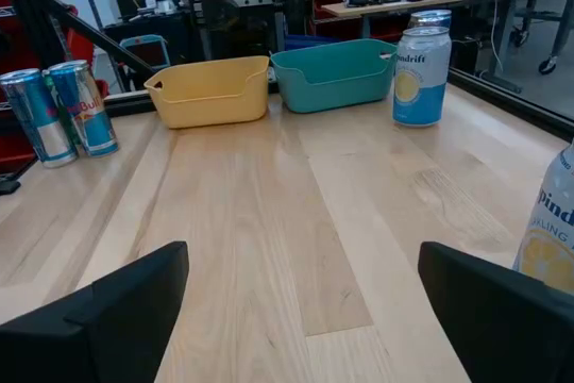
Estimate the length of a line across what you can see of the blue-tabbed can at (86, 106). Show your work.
Actual size ≈ 4.7 cm
Opposite edges: (71, 114), (102, 100)
Size in pixels = √((102 − 71)² + (114 − 100)²) = 34 px
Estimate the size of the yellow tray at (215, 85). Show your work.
Actual size ≈ 18.4 cm
Opposite edges: (152, 99), (266, 87)
Size in pixels = √((266 − 152)² + (99 − 87)²) = 115 px
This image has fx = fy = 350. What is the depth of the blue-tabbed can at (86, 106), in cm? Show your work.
Depth = focal length × actual size / size in pixels = 350 × 4.7 / 34 = 48.4 cm
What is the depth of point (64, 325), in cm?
5.7
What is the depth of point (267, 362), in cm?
22.1
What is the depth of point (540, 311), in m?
0.064
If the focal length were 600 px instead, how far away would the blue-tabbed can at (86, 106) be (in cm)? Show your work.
Depth = focal length × actual size / size in pixels = 600 × 4.7 / 34 = 82.9 cm
